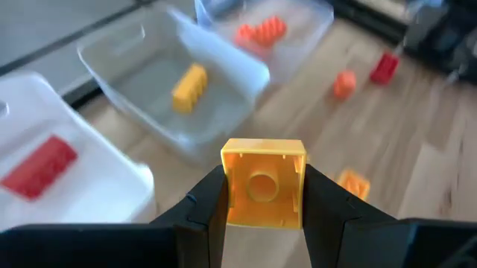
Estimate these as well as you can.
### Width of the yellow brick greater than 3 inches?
No.

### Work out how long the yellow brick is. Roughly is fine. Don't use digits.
Three inches.

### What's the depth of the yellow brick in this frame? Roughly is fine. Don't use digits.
Thirteen inches.

